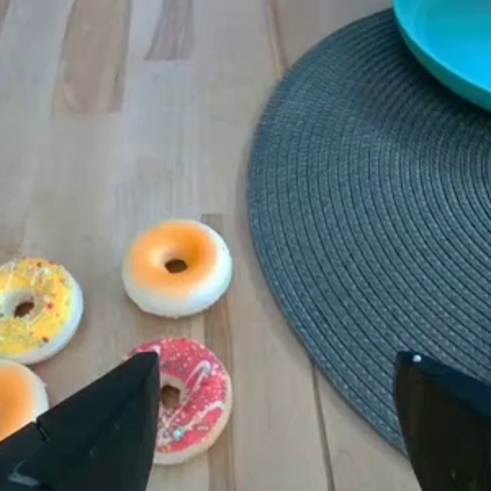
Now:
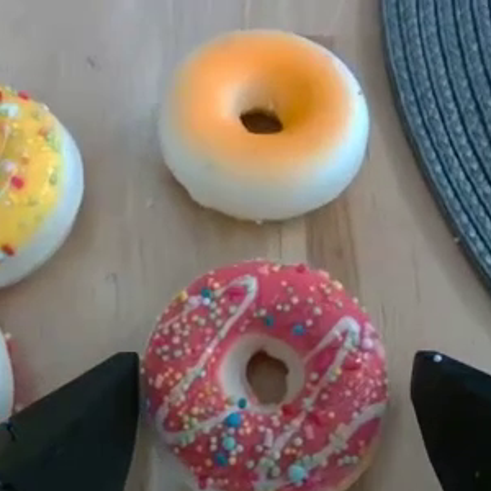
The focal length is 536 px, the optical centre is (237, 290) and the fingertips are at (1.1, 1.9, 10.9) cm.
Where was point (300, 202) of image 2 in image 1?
[195, 305]
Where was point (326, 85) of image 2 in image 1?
[206, 245]
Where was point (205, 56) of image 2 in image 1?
[146, 234]
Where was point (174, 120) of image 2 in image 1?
[128, 268]
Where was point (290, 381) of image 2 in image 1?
[177, 395]
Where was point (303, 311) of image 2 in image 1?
[182, 360]
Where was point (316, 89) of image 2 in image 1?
[201, 247]
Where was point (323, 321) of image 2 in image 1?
[191, 363]
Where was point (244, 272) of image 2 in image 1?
[154, 343]
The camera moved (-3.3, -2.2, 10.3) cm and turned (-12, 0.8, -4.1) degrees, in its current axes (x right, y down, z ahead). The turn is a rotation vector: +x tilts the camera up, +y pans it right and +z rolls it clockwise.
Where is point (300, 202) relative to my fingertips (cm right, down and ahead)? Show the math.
In image 1: (195, 305)
Lens distortion: small
Corrected for the turn = (195, 305) rotated by (12, -0.8, 4.1) degrees = (190, 188)
Shift in x = 190 - 300 = -110 px
Pixels from centre = 190 - 237 = -47 px
Depth = (focal length * move right - pixels from centre * move ahead) / shift = (536 * (-3.3) - (-47) * 10.3) / (-110) = (-1768.8 - (-484.1)) / (-110) = -1284.7 / (-110) = 11.7 cm
Right of the camera = (x - centre x) * depth / focal length = (300 - 237) * 11.7 / 536 = 1.4 cm
Down from the camera = (y - centre y) * depth / focal length = (202 - 290) * 11.7 / 536 = -1.9 cm
Offset = (right, down, depth) - fingertips = (1.4, -1.9, 11.7) - (1.1, 1.9, 10.9) = (0.3, -3.8, 0.8) cm
Between the fingers? no
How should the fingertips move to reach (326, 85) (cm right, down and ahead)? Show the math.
In image 1: (206, 245)
Lens distortion: small
Corrected for the turn = (206, 245) rotated by (12, -0.8, 4.1) degrees = (205, 126)
Shift in x = 205 - 326 = -121 px
Pixels from centre = 205 - 237 = -32 px
Depth = (focal length * move right - pixels from centre * move ahead) / shift = (536 * (-3.3) - (-32) * 10.3) / (-121) = (-1768.8 - (-329.6)) / (-121) = -1439.2 / (-121) = 11.9 cm
Right of the camera = (x - centre x) * depth / focal length = (326 - 237) * 11.9 / 536 = 2.0 cm
Down from the camera = (y - centre y) * depth / focal length = (85 - 290) * 11.9 / 536 = -4.6 cm
Offset = (right, down, depth) - fingertips = (2.0, -4.6, 11.9) - (1.1, 1.9, 10.9) = (0.9, -6.5, 1.0) cm
Between the fingers? no
